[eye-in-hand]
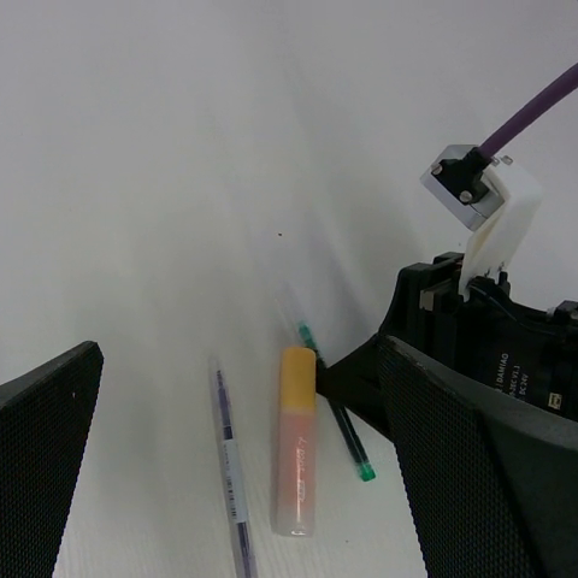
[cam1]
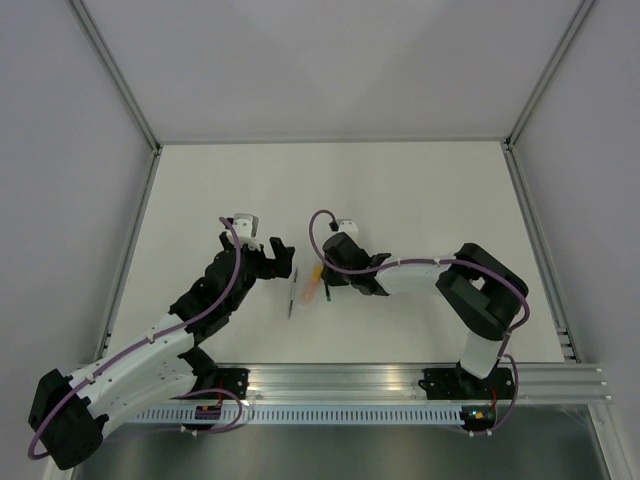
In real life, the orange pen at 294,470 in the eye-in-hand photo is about 4.6 in long.
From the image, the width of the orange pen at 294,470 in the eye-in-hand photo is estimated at 1.0 in.
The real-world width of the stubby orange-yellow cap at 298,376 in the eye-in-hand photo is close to 0.9 in.
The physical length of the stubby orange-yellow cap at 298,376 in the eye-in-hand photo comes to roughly 1.7 in.
